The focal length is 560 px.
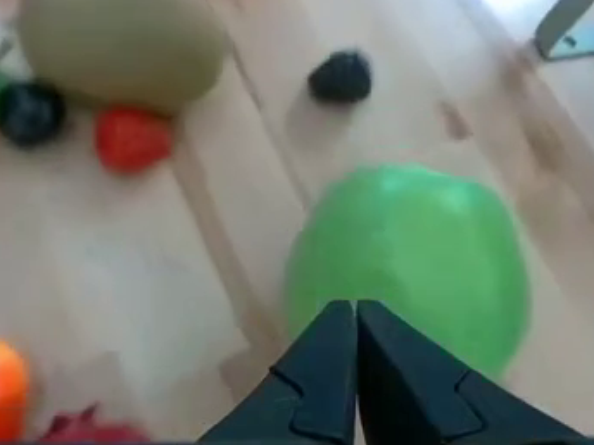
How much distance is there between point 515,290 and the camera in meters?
0.17

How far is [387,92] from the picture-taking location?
0.25 m

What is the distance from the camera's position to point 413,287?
0.16m

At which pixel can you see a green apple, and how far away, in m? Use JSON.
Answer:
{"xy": [411, 264], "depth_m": 0.159}

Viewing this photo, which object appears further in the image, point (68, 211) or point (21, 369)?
point (68, 211)

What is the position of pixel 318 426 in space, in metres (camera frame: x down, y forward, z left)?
(0.022, 0.060, -0.002)

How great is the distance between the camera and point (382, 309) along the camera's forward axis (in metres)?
0.10

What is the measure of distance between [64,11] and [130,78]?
3.0 cm

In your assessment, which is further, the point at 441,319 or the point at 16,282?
the point at 16,282

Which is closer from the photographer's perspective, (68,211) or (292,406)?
(292,406)

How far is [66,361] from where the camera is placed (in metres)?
0.19

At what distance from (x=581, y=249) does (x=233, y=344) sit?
6.27 inches

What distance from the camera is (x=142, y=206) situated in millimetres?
215

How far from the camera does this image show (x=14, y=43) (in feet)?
0.71

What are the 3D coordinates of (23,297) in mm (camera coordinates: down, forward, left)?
(26, 196, 94)

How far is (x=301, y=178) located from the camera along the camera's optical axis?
0.23 metres

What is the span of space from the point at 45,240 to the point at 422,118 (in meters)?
0.16

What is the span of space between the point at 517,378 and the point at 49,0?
0.22 m
